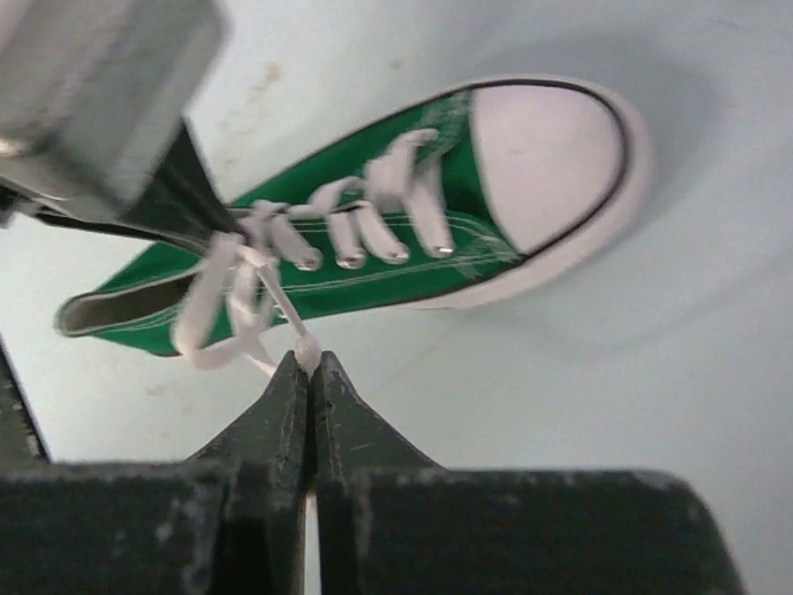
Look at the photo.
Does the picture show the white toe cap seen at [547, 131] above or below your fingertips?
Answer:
Above
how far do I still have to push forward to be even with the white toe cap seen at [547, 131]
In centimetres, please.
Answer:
Approx. 9.9 centimetres
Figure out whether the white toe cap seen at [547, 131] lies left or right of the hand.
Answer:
Right
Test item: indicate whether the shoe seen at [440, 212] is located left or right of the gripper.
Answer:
Right
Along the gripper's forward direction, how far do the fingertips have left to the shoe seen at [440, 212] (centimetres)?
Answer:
Approx. 8.0 centimetres
